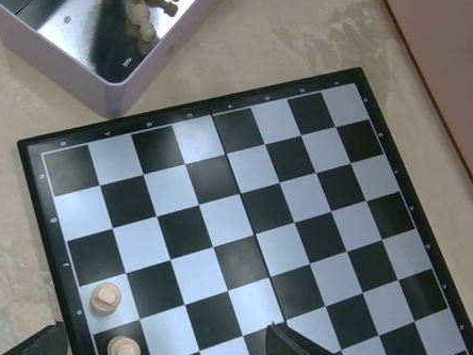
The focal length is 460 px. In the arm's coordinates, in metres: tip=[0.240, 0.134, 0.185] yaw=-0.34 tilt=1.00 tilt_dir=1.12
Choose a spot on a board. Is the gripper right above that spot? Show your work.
Board: pixel (230, 205)
Spot straight below the gripper: (125, 334)
Gap right in the picture ≈ 0.075 m
Gap up in the picture ≈ 0.090 m
Picture right, in the arm's axes = (cos(yaw), sin(yaw)) = (cos(-0.34), sin(-0.34)) = (0.943, -0.333)
Picture up, in the arm's axes = (-sin(yaw), cos(yaw)) = (0.333, 0.943)
Move = gap right · picture right + gap up · picture up = 0.075 · (0.943, -0.333) + 0.090 · (0.333, 0.943) = (0.101, 0.060) m
Target = tip + move = (0.240, 0.134) + (0.101, 0.060) = (0.341, 0.194) m
Length of the move = √(0.101² + 0.060²) = 0.117 m
Lined up (within 0.02 m)? 0.117 ≥ 0.02, so no
